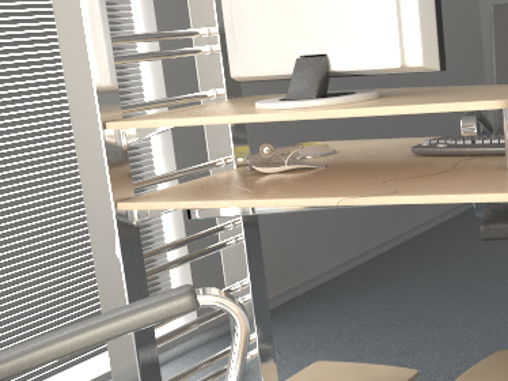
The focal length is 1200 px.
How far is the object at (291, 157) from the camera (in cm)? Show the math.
Edge pixels: (248, 157), (335, 154)
Actual size ≈ 19.1 cm
Size in pixels = √((335 − 248)² + (157 − 154)²) = 87 px
Depth = focal length × actual size ÷ size in pixels = 1200 × 19.1 ÷ 87 = 263.4 cm
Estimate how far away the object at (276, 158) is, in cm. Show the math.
Edge pixels: (248, 165), (305, 166)
Actual size ≈ 13.2 cm
Size in pixels = √((305 − 248)² + (166 − 165)²) = 57 px
Depth = focal length × actual size ÷ size in pixels = 1200 × 13.2 ÷ 57 = 277.9 cm
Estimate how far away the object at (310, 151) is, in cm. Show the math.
Edge pixels: (289, 154), (336, 150)
Actual size ≈ 11.4 cm
Size in pixels = √((336 − 289)² + (154 − 150)²) = 47 px
Depth = focal length × actual size ÷ size in pixels = 1200 × 11.4 ÷ 47 = 291.1 cm
